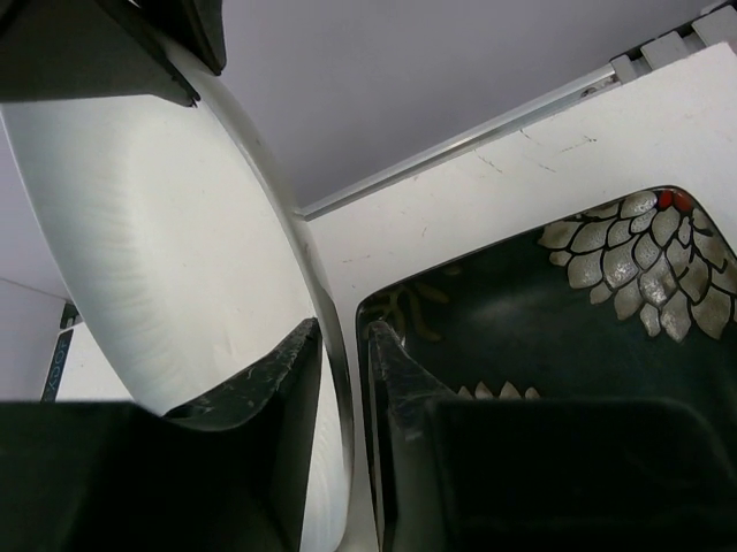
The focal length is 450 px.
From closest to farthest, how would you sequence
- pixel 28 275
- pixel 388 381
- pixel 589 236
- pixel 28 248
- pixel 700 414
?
pixel 388 381, pixel 700 414, pixel 589 236, pixel 28 248, pixel 28 275

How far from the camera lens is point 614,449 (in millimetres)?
32

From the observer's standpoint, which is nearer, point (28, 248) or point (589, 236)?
point (589, 236)

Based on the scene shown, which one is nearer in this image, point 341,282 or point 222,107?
point 222,107

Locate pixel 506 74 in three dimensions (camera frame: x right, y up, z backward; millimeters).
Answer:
(111, 156, -339)

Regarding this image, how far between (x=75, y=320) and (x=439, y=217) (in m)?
0.512

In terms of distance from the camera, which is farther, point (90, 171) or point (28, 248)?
point (28, 248)

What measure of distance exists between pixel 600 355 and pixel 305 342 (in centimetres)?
16.8

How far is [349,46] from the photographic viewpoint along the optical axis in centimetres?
30.8

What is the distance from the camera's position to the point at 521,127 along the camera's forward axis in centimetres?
32.7

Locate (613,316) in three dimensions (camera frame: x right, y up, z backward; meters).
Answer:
(0.128, -0.018, -0.227)

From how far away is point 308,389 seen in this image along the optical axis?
13.2cm

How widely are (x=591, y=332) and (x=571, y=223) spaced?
0.059 metres

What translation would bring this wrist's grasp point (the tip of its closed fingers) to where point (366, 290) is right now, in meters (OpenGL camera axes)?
(0.010, 0.010, -0.179)

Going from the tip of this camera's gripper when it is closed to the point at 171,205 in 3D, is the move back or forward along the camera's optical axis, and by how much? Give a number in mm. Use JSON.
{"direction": "forward", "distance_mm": 40}

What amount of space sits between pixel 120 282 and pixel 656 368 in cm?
26.2

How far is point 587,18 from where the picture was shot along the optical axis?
12.02 inches

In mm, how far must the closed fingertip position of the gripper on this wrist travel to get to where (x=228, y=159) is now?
70

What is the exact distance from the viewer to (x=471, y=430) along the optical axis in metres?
0.034

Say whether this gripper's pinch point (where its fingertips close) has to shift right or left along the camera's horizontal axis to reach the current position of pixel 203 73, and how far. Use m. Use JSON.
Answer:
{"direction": "left", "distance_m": 0.035}

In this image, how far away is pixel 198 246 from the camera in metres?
0.190

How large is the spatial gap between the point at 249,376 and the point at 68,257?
175 mm

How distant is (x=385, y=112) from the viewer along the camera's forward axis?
361mm

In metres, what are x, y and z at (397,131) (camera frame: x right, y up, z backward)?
(0.032, 0.126, -0.381)

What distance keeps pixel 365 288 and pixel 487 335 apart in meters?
0.104

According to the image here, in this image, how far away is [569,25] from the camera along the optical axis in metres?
0.308

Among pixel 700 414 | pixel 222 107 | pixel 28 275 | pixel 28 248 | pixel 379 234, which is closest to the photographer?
pixel 222 107
